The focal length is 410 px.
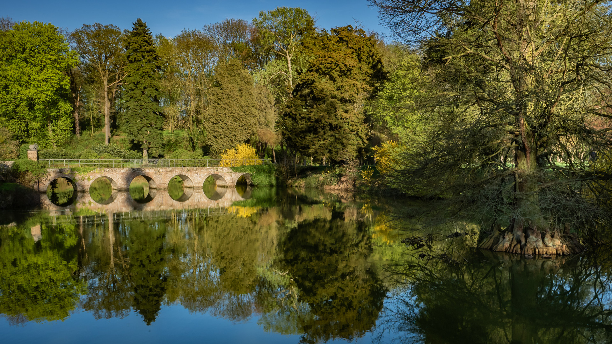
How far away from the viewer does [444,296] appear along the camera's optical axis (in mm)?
8641

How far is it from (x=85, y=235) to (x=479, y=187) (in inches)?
531

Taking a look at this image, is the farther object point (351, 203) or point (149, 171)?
point (149, 171)

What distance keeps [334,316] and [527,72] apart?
7.15 meters

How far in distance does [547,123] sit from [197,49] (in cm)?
3586

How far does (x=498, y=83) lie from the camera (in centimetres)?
1059

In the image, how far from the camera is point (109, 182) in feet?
122

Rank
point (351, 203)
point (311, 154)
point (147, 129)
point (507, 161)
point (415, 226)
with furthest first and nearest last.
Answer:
point (147, 129), point (311, 154), point (351, 203), point (415, 226), point (507, 161)

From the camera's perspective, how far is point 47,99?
3606cm

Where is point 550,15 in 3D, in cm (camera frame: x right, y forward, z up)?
(594, 999, 381)

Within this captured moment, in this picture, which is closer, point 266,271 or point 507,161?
point 266,271

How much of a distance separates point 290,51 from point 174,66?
1170 centimetres

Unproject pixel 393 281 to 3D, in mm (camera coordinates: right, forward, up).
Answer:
(2049, 9664, -2581)

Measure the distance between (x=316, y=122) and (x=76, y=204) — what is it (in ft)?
54.3

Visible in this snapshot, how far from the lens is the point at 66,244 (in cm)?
1359

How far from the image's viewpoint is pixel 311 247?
1327 centimetres

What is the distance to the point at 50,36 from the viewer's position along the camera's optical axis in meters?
35.5

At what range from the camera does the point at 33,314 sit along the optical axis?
7.69 m

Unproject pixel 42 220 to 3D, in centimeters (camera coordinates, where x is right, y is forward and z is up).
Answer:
(-1178, 1836, -216)

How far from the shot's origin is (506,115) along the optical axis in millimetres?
10203

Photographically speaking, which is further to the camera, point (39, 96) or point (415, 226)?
point (39, 96)

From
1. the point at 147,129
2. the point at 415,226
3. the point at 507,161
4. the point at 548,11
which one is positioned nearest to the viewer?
the point at 548,11

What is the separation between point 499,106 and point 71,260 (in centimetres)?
1206
